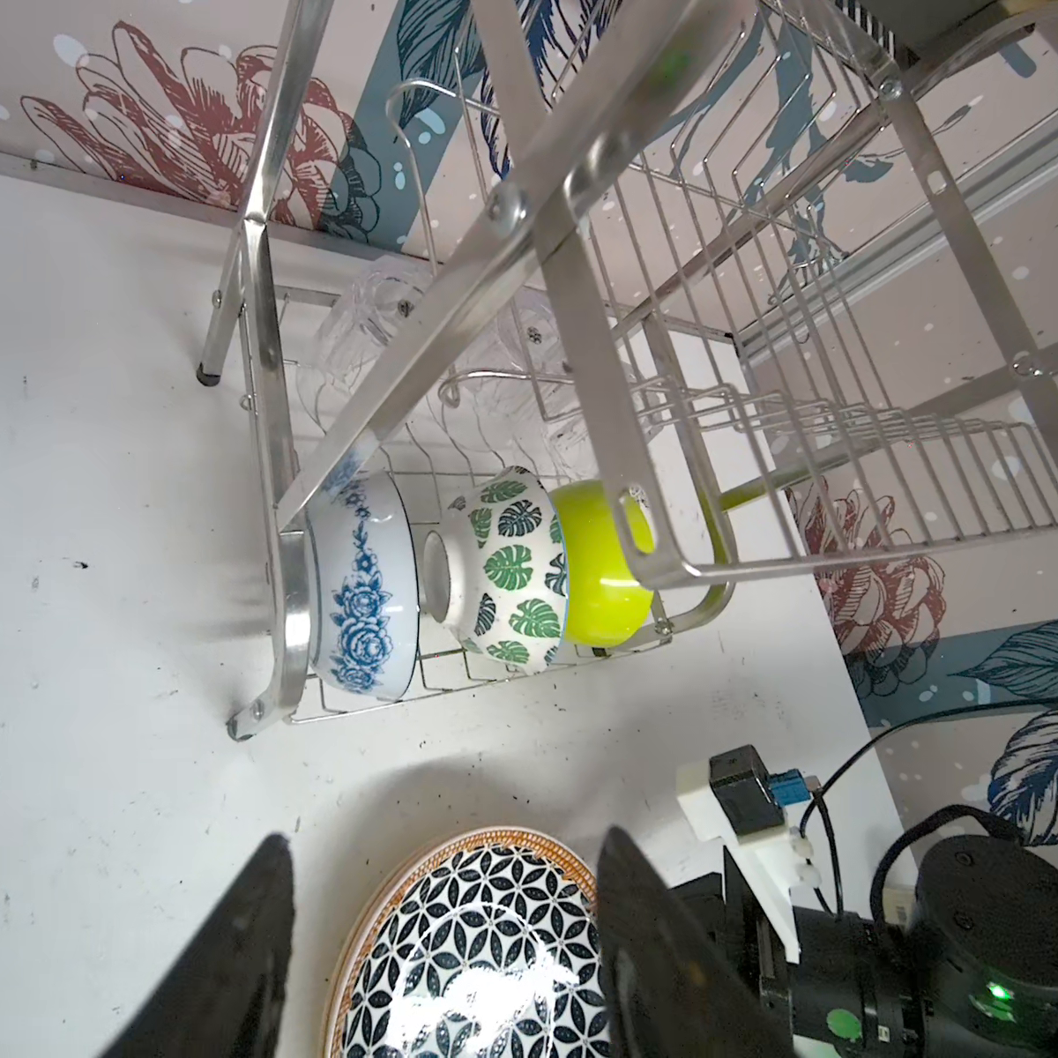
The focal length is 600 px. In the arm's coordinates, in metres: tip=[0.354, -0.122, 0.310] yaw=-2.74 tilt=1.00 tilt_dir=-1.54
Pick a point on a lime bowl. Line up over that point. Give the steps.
Lime bowl: pixel (603, 567)
Spot straight below the gripper: (170, 832)
Error right in the image ~ 0.209 m
Error up in the image ~ 0.135 m
Image right, in the arm's axes = (cos(yaw), sin(yaw)) = (cos(-2.74), sin(-2.74)) = (-0.920, -0.391)
Image up, in the arm's axes = (-sin(yaw), cos(yaw)) = (0.391, -0.920)
Move = error right * image right + error up * image up = 0.209 * (-0.920, -0.391) + 0.135 * (0.391, -0.920) = (-0.139, -0.206) m
Target = tip + move = (0.354, -0.122) + (-0.139, -0.206) = (0.215, -0.328) m
Distance to move = sqrt((-0.139)**2 + (-0.206)**2) = 0.249 m
Lined up before the move (within 0.02 m)? 0.249 >= 0.02, so no
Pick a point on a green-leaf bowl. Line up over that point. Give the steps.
Green-leaf bowl: pixel (510, 567)
Spot straight below the gripper: (170, 832)
Error right in the image ~ 0.134 m
Error up in the image ~ 0.120 m
Image right, in the arm's axes = (cos(yaw), sin(yaw)) = (cos(-2.74), sin(-2.74)) = (-0.920, -0.391)
Image up, in the arm's axes = (-sin(yaw), cos(yaw)) = (0.391, -0.920)
Move = error right * image right + error up * image up = 0.134 * (-0.920, -0.391) + 0.120 * (0.391, -0.920) = (-0.076, -0.163) m
Target = tip + move = (0.354, -0.122) + (-0.076, -0.163) = (0.278, -0.285) m
Distance to move = sqrt((-0.076)**2 + (-0.163)**2) = 0.180 m
Lined up before the move (within 0.02 m)? 0.180 >= 0.02, so no
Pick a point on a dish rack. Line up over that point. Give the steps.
Dish rack: pixel (607, 367)
Spot straight below the gripper: (170, 832)
Error right in the image ~ 0.022 m
Error up in the image ~ 0.078 m
Image right, in the arm's axes = (cos(yaw), sin(yaw)) = (cos(-2.74), sin(-2.74)) = (-0.920, -0.391)
Image up, in the arm's axes = (-sin(yaw), cos(yaw)) = (0.391, -0.920)
Move = error right * image right + error up * image up = 0.022 * (-0.920, -0.391) + 0.078 * (0.391, -0.920) = (0.010, -0.080) m
Target = tip + move = (0.354, -0.122) + (0.010, -0.080) = (0.364, -0.202) m
Distance to move = sqrt(0.010**2 + (-0.080)**2) = 0.081 m
Lined up before the move (within 0.02 m)? 0.081 >= 0.02, so no
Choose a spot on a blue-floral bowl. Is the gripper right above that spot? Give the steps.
Blue-floral bowl: pixel (365, 587)
Spot straight below the gripper: (170, 832)
Error right in the image ~ 0.048 m
Error up in the image ~ 0.096 m
Image right, in the arm's axes = (cos(yaw), sin(yaw)) = (cos(-2.74), sin(-2.74)) = (-0.920, -0.391)
Image up, in the arm's axes = (-sin(yaw), cos(yaw)) = (0.391, -0.920)
Move = error right * image right + error up * image up = 0.048 * (-0.920, -0.391) + 0.096 * (0.391, -0.920) = (-0.007, -0.107) m
Target = tip + move = (0.354, -0.122) + (-0.007, -0.107) = (0.347, -0.229) m
Distance to move = sqrt((-0.007)**2 + (-0.107)**2) = 0.107 m
Lined up (within 0.02 m)? 0.107 >= 0.02, so no
